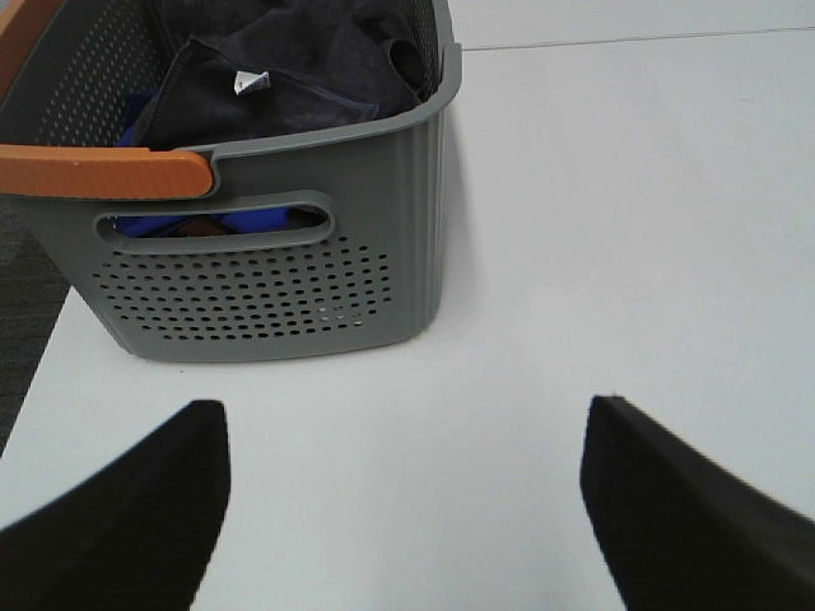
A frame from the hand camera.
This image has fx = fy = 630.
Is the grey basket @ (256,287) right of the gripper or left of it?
For the grey basket @ (256,287), it's left.
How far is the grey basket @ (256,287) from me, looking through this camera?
Its depth is about 14.6 inches.
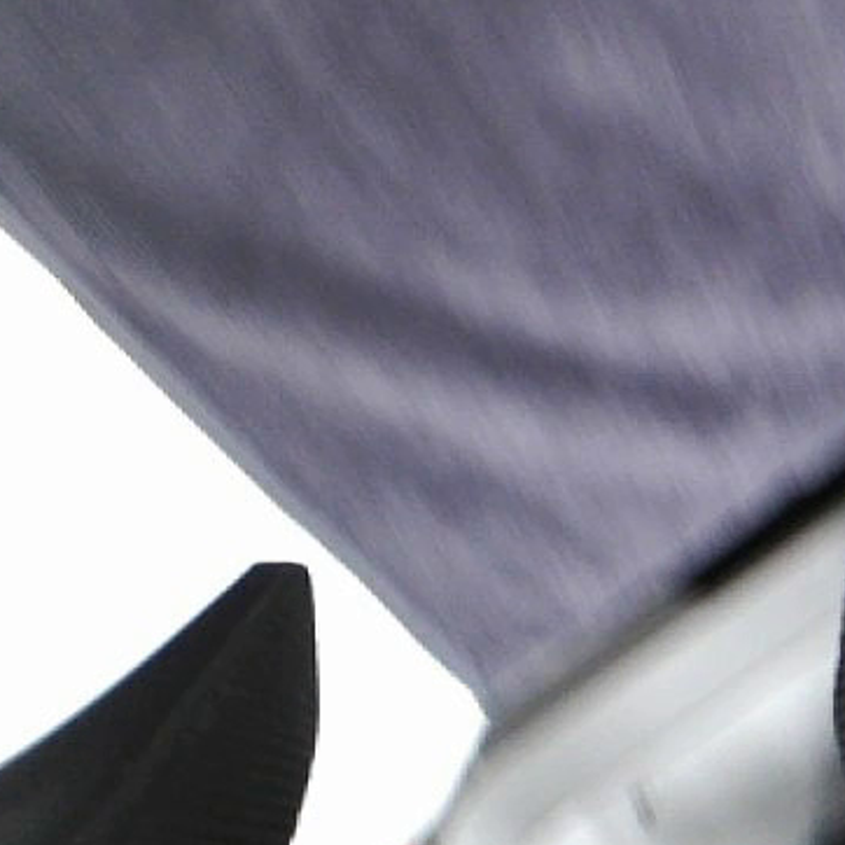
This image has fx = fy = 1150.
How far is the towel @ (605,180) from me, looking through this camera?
Its depth is about 10.8 inches.
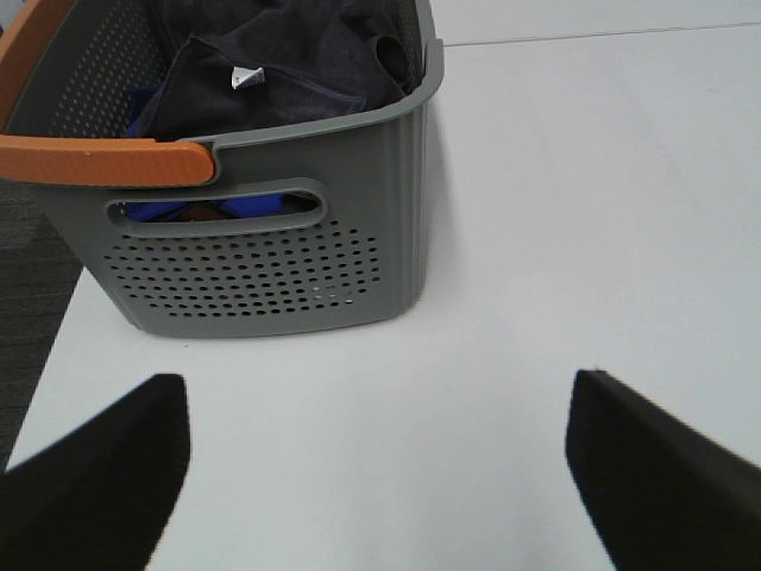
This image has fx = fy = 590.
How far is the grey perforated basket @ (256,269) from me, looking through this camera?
Its depth is about 14.8 inches.
